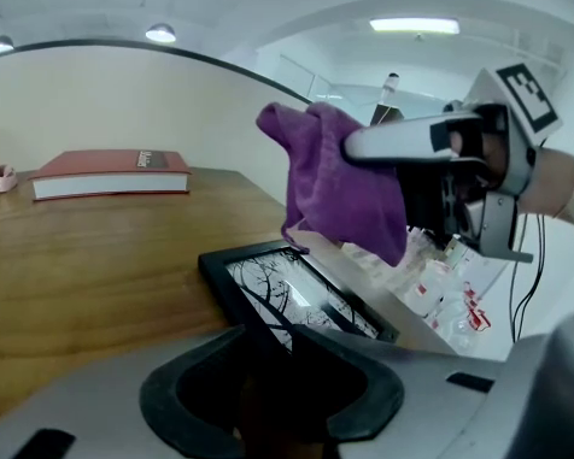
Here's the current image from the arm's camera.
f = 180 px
(1) The purple cloth at pixel x=340, y=188 vs the point at x=107, y=175: is the first one farther from the camera?
a. No
b. Yes
Solution: a
(2) Tell me the distance from the viewpoint to the red book at pixel x=111, y=174.
a. 7.2 inches
b. 32.8 inches
c. 15.4 inches
d. 69.9 inches
Solution: a
(3) Find the distance between the point at x=347, y=266 and the camera.
a. 17.2 inches
b. 9.5 inches
Solution: b
(4) Depth estimate for the point at x=364, y=117, please.
a. 73.0 inches
b. 186.9 inches
c. 116.8 inches
Solution: c
(5) Determine the additional camera distance of the point at x=121, y=210 over the point at x=314, y=128.
a. 3.4 inches
b. 1.7 inches
c. 2.4 inches
d. 1.2 inches
Solution: d
(6) Tell me the distance from the viewpoint to the point at x=335, y=133.
a. 5.4 inches
b. 1.9 inches
c. 9.1 inches
d. 3.2 inches
Solution: a
